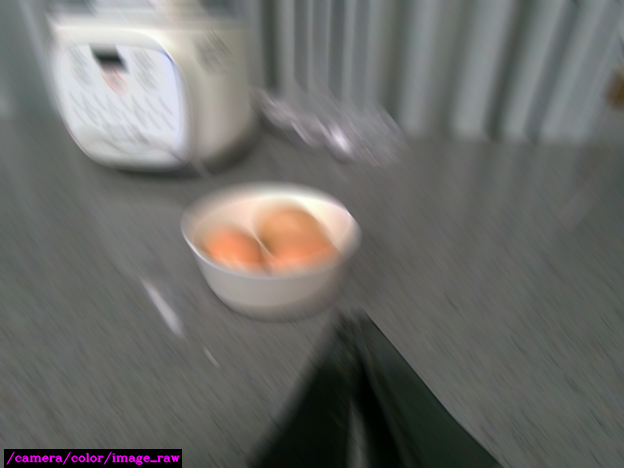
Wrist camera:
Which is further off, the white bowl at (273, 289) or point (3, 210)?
point (3, 210)
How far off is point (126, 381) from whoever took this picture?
21.5 centimeters
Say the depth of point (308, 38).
59.6 centimeters
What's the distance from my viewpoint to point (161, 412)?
20.0 centimeters
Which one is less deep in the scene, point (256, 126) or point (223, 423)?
point (223, 423)
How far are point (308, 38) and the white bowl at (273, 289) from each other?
49.5 centimeters
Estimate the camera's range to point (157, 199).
41.6 centimeters
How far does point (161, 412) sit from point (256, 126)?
54.6 centimeters
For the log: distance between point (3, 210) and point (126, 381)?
29.1 centimeters
